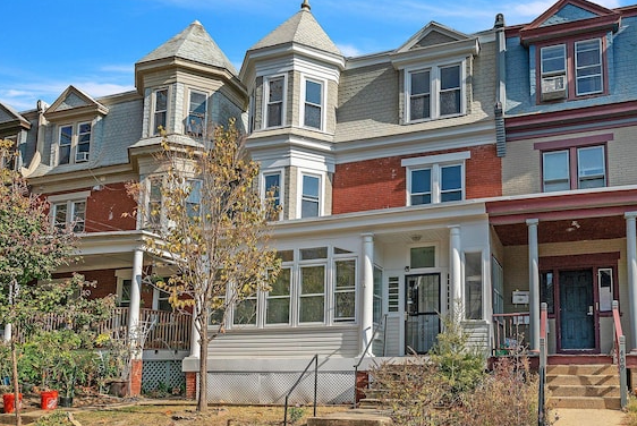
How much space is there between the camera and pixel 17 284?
645 inches

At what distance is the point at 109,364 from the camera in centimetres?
1951

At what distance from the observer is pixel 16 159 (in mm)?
28149

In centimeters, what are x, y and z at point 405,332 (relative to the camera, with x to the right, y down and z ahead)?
(214, 295, 1896)

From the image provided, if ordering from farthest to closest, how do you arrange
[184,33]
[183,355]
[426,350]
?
[184,33], [183,355], [426,350]

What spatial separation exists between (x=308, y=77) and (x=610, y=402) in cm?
1308

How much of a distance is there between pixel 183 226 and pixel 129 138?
11581mm

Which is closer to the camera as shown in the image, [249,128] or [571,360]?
[571,360]

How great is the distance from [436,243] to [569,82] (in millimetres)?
5836

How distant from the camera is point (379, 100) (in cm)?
2289

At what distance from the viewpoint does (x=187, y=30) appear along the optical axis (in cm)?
2657

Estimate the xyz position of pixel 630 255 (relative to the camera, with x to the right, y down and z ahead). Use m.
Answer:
(6.51, 0.89, 15.96)

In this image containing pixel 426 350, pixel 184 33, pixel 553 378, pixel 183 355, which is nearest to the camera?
pixel 553 378

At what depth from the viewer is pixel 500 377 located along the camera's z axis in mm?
12267

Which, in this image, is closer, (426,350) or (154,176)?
(426,350)

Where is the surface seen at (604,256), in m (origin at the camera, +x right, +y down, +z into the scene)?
(7.13, 1.09, 19.08)

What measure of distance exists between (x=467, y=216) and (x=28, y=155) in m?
17.8

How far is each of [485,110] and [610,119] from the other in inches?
129

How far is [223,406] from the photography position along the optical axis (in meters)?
17.7

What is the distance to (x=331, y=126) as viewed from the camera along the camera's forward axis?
23001 mm

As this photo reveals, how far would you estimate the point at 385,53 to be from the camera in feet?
75.6

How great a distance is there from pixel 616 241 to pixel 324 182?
26.8 feet

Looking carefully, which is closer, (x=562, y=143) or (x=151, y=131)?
(x=562, y=143)
